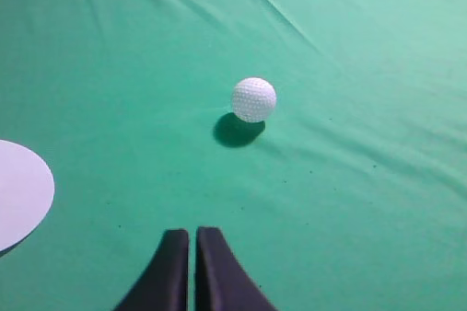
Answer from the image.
Input: Give me the width of the white dimpled ball, please. In centimetres, please.
Output: The real width of the white dimpled ball is roughly 3.7 cm.
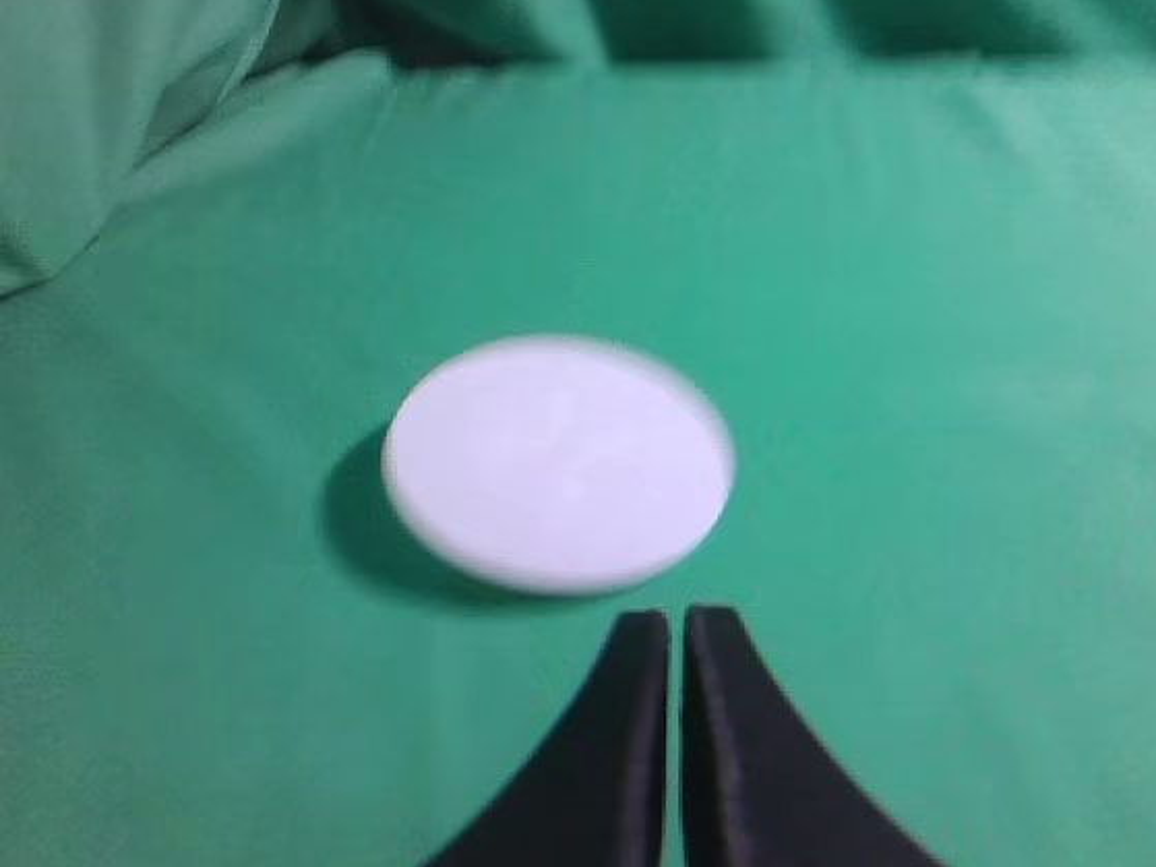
Input: Give me the width of the round white plate at pixel (559, 464), please. In centimetres, please.
Output: The real width of the round white plate at pixel (559, 464) is roughly 11.7 cm.
